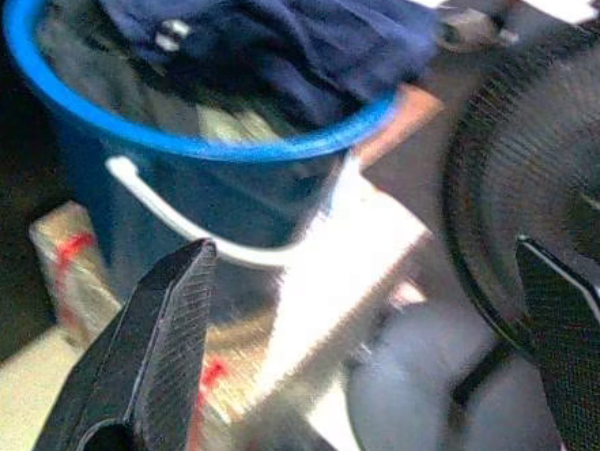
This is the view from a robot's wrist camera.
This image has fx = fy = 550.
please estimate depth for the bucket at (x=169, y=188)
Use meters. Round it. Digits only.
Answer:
0.39
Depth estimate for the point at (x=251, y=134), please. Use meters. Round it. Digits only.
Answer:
0.46
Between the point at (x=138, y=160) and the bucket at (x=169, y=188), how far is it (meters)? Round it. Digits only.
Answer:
0.03
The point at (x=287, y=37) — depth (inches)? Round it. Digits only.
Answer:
16
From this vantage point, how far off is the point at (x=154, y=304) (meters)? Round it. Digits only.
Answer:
0.09
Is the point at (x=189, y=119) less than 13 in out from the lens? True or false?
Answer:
false
